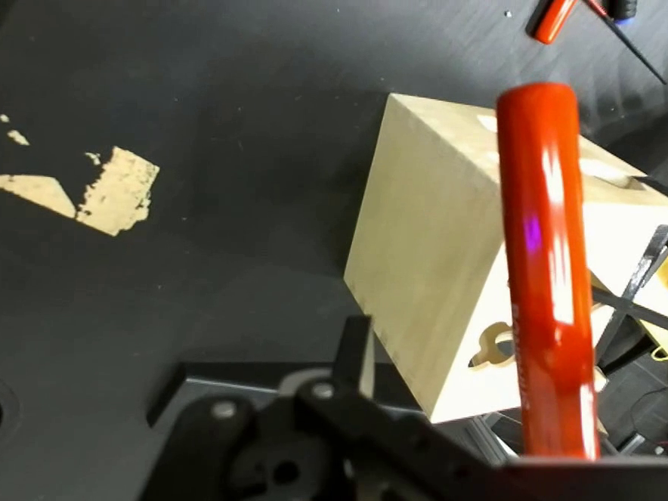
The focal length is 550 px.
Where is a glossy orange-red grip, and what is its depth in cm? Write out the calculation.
Pixel: (538, 134)
Edge pixels: (509, 275), (587, 269)
Span in the image = √((587 − 509)² + (275 − 269)²) = 78 px
True span ≈ 1.8 cm
Distance from the camera = focal length × true span ÷ span in the image = 550 × 1.8 ÷ 78 = 12.7 cm
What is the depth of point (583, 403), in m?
0.132
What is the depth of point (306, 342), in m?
0.433
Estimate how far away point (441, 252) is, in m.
0.294
